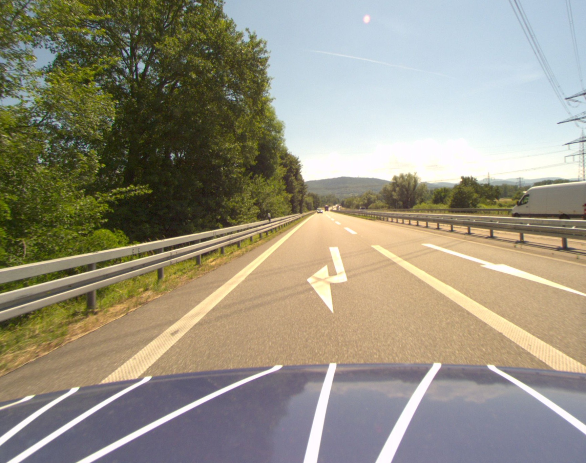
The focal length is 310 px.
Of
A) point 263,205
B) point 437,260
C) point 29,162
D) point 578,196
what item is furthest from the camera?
point 263,205

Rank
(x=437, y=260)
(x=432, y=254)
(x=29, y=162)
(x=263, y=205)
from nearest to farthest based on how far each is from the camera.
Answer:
(x=29, y=162), (x=437, y=260), (x=432, y=254), (x=263, y=205)

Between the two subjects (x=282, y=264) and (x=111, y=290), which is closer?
(x=111, y=290)

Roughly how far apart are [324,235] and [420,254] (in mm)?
8678

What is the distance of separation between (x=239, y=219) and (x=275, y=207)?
11.9 m

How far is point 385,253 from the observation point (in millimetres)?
10521

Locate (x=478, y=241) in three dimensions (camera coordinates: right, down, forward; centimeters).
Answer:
(781, 46, 1209)

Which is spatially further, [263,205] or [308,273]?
[263,205]

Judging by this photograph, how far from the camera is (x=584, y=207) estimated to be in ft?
47.7

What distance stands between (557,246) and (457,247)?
340cm

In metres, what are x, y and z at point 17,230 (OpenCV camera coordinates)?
(-5.91, -0.06, 7.60)

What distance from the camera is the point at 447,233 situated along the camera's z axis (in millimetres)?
16107

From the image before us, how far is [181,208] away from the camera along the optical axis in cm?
1508

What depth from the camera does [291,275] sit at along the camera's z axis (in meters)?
7.82

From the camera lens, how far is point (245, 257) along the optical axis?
1121cm

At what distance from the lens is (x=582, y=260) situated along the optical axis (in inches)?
294

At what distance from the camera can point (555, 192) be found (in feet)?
54.2

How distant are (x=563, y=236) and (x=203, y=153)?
1560 cm

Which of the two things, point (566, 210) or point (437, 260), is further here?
point (566, 210)

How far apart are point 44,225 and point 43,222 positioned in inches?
3.6

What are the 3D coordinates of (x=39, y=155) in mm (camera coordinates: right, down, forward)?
(-5484, -1699, 7467)

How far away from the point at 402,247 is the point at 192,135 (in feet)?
37.4

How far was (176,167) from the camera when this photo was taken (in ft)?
61.8
